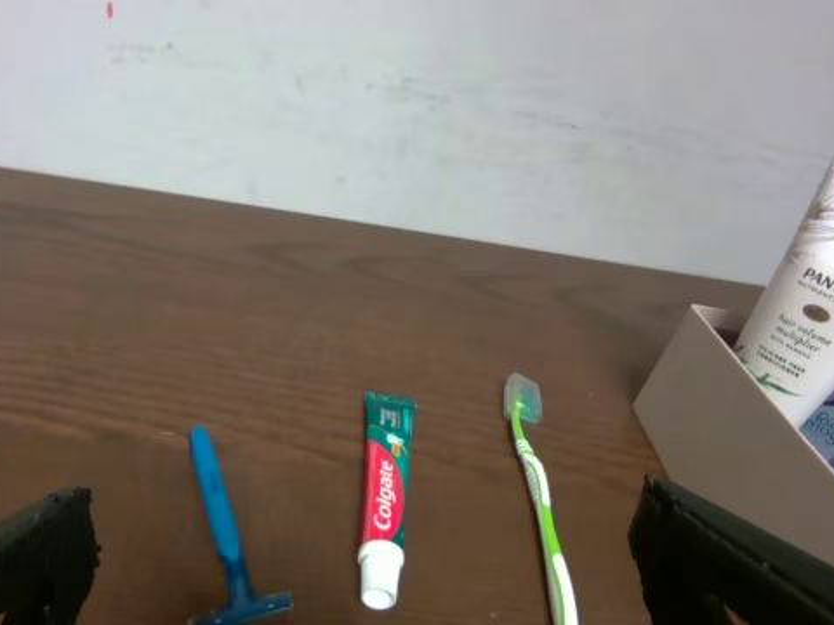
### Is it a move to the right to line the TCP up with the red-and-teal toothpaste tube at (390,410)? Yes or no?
yes

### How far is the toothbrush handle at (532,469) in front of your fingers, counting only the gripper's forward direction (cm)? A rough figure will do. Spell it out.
nineteen centimetres

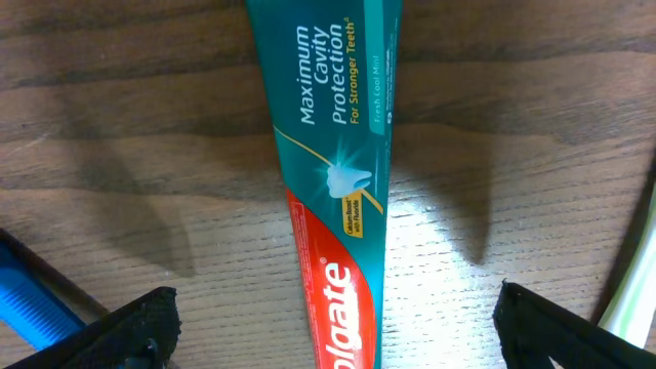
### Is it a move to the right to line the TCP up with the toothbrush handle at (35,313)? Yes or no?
no

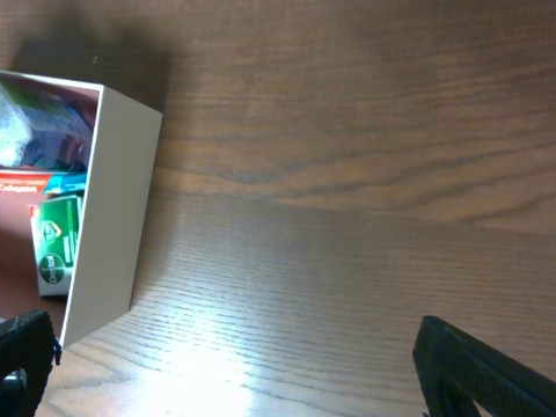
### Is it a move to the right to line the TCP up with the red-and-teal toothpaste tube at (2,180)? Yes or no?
no

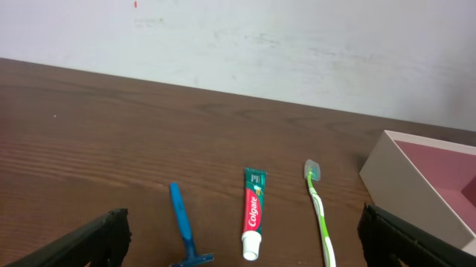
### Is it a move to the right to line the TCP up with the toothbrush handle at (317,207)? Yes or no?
yes

